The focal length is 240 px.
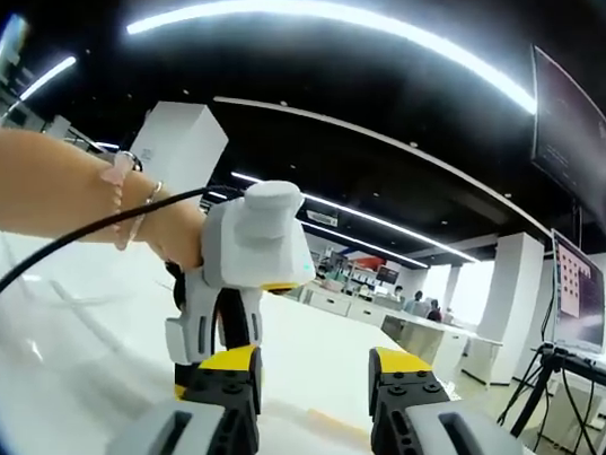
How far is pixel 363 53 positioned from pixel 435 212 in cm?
304.1

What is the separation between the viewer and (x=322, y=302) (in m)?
2.32

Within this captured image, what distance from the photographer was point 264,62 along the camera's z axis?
205.8 cm

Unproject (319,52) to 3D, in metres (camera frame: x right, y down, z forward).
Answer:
(0.133, -1.629, 1.770)

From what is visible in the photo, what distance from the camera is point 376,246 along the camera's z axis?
197.10 inches

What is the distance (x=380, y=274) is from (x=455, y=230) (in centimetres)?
181.9

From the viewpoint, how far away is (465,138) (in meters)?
2.00

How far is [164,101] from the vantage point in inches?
116.30

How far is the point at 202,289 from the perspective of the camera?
15.1 cm

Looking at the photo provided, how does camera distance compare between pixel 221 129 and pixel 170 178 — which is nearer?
pixel 170 178

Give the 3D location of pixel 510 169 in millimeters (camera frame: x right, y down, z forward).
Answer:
(2429, -752, 1962)

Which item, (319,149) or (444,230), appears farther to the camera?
(444,230)

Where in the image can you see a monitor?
(578, 294)

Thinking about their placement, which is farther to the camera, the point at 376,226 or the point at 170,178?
the point at 376,226

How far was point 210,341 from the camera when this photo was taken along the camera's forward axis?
0.497ft

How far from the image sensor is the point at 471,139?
1961 millimetres

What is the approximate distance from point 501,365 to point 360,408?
3.98 metres

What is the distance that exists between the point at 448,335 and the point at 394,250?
9.687 ft
